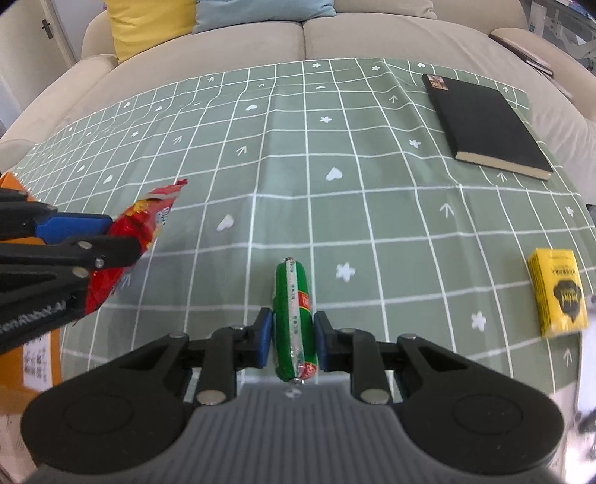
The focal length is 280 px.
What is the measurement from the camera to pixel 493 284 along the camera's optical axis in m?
0.173

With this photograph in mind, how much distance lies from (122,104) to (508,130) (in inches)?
26.11

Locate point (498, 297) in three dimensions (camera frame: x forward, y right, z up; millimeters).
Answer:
(167, 154, -35)

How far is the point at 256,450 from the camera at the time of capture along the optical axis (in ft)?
0.133

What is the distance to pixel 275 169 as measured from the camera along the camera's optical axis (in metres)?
0.254

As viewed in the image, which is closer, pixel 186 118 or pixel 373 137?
pixel 373 137

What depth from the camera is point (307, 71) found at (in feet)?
1.250

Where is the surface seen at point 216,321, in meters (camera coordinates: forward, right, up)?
(0.185, -0.054, -0.049)

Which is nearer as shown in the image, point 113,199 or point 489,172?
point 489,172

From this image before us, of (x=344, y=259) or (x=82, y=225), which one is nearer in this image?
(x=82, y=225)

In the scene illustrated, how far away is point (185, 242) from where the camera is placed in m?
0.223

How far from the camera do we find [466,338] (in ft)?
0.517

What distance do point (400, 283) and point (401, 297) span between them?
10mm

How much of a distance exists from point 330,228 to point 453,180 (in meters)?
0.132

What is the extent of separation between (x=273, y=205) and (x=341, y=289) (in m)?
0.092

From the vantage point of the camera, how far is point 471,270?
181 millimetres

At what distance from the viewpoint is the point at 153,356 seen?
0.246 feet

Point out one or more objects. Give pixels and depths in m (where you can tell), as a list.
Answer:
- green sausage stick (294, 316): 0.132 m
- black notebook (484, 123): 0.258 m
- yellow snack box (559, 289)
- beige sofa (335, 34): 0.470 m
